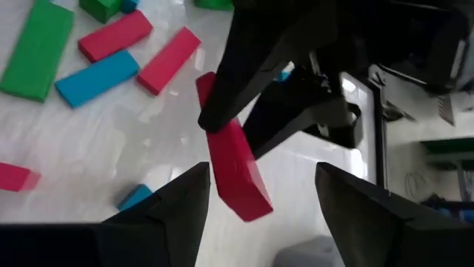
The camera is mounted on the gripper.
[request] Nudge the green block @ [32, 67] a little leftward in the picture: are the small red block @ [107, 41] and the green block @ [32, 67] then closer together or further apart?
Options: further apart | closer together
[reply] further apart
[request] Which of the gripper's sides, right or left, faces the small red block @ [107, 41] from the wrist camera's view?
Options: left | right
[reply] left
[request] Of two statements, 'the blue block @ [91, 81] is left of the centre' and 'the blue block @ [91, 81] is right of the centre', which is true, the first or the second?
Options: the first | the second
[reply] the first
